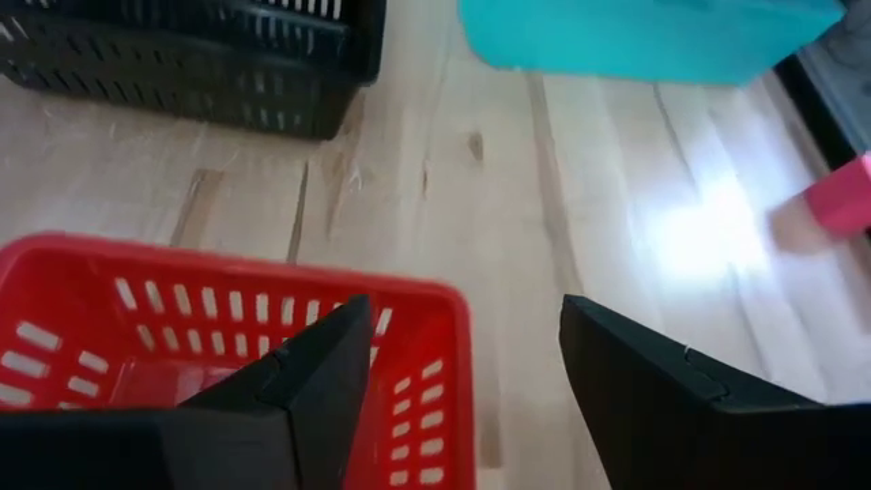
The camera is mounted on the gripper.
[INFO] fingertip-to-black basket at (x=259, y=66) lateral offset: Left 7.3 centimeters
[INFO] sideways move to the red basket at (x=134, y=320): Left 9.7 centimeters
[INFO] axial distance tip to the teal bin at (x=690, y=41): 21.7 centimeters
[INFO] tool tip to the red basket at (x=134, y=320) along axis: 1.5 centimeters
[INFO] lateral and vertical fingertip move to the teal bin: Right 15.7 centimeters, up 7.8 centimeters
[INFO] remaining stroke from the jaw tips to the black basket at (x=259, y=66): 7.6 centimeters
